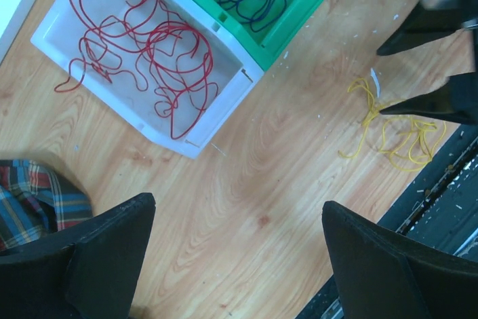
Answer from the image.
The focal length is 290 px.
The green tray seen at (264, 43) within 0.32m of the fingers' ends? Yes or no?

yes

